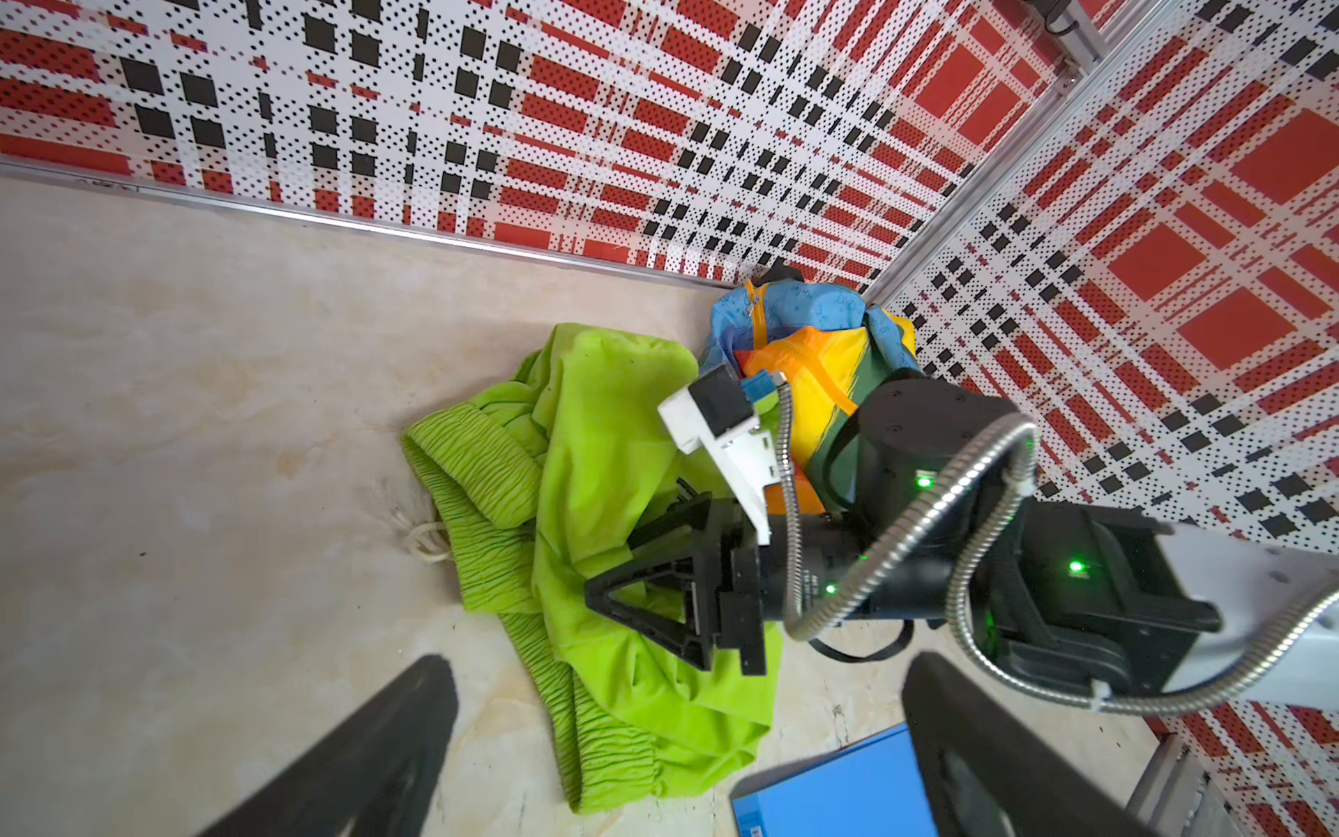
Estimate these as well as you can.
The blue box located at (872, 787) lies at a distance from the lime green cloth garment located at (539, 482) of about 13.7 inches.
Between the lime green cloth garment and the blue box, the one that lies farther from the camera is the blue box.
